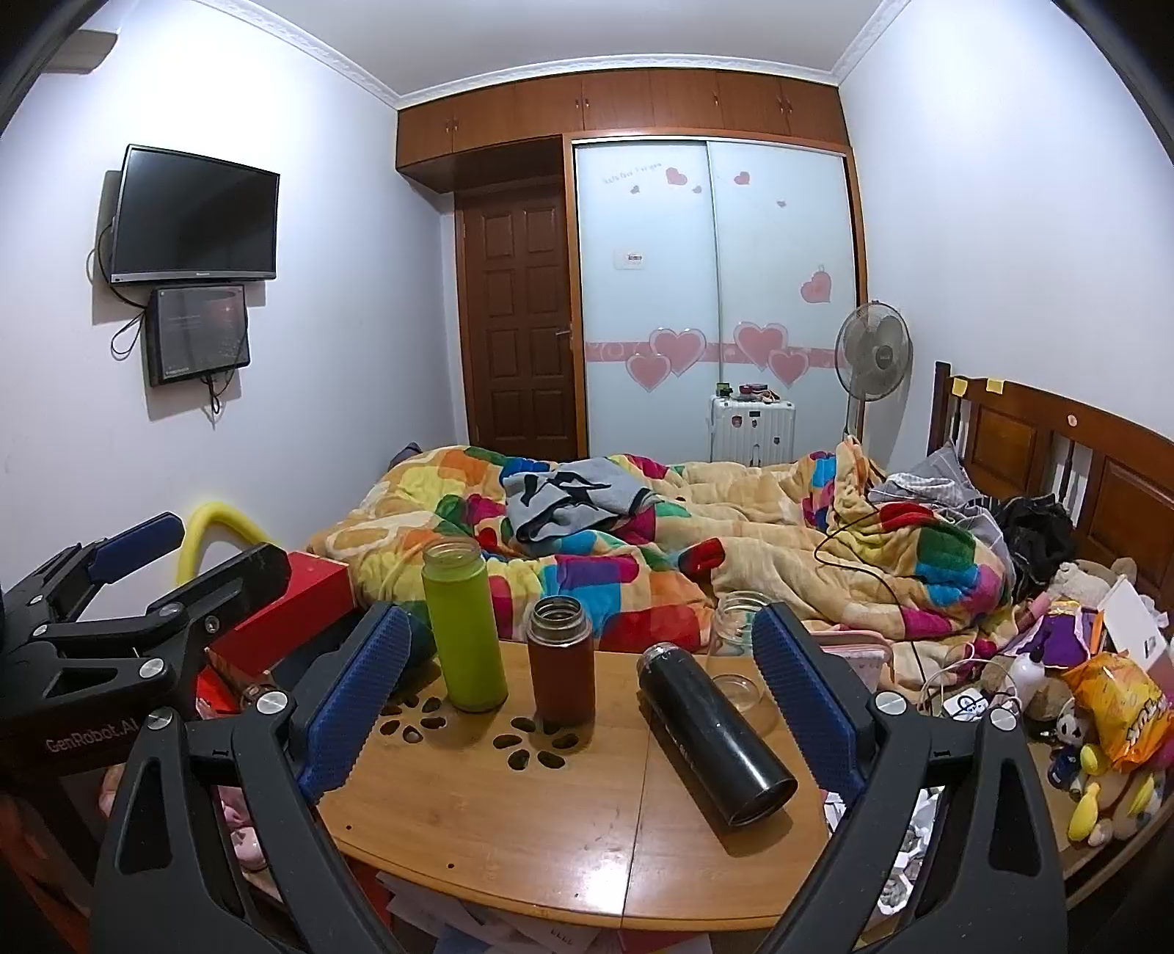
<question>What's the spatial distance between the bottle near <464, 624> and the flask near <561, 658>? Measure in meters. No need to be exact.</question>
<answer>About 0.10 meters.</answer>
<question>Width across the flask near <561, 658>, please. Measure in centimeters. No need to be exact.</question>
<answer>6 centimeters, roughly.</answer>
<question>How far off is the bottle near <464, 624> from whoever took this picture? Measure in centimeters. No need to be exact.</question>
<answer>It's 40 centimeters away.</answer>
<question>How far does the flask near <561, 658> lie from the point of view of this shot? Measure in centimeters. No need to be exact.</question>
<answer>That's 38 centimeters.</answer>
